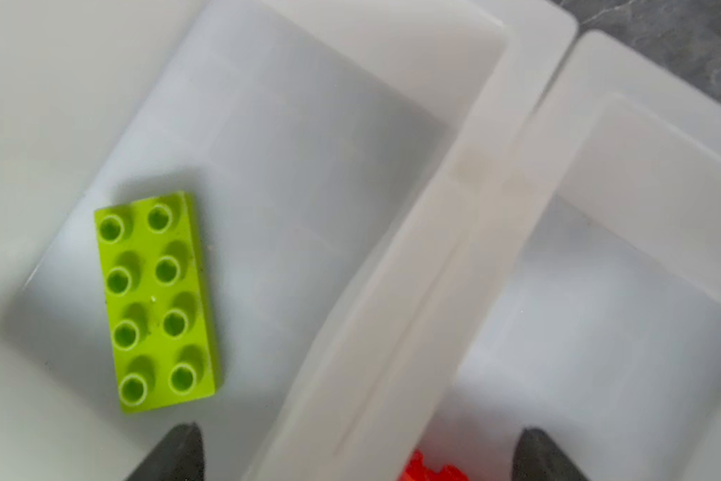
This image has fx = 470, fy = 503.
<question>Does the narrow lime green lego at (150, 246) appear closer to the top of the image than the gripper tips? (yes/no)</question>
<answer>Yes.</answer>
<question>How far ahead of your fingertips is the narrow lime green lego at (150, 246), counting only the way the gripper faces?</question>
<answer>Approximately 2.7 inches.</answer>
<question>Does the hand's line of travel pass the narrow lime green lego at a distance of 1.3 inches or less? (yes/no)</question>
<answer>no</answer>
